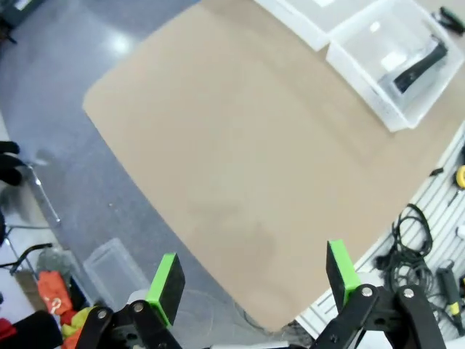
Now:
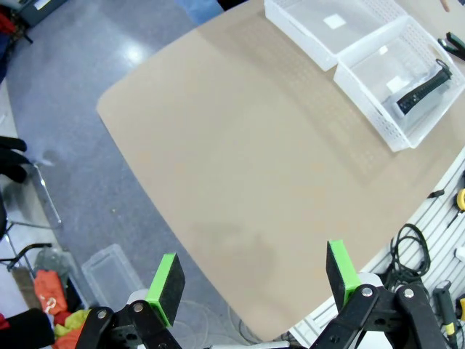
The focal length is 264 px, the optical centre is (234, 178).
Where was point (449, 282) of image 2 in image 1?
[452, 261]
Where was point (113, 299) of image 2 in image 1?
[117, 294]
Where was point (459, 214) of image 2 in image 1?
[459, 192]
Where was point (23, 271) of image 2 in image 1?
[26, 274]
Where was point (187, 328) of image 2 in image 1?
[191, 317]
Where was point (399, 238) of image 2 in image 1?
[401, 218]
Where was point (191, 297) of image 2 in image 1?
[194, 287]
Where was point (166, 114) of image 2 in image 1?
[153, 106]
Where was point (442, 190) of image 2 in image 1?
[442, 168]
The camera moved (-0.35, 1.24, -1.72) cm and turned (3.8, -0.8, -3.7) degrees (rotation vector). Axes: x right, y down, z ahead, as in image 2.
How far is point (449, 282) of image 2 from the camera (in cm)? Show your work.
In image 1: (452, 261)
Lens distortion: too large to triangulate
Estimated depth ≈ 49.4 cm
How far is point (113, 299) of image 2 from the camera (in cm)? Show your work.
In image 1: (117, 294)
Lens distortion: too large to triangulate
Estimated depth ≈ 131.2 cm
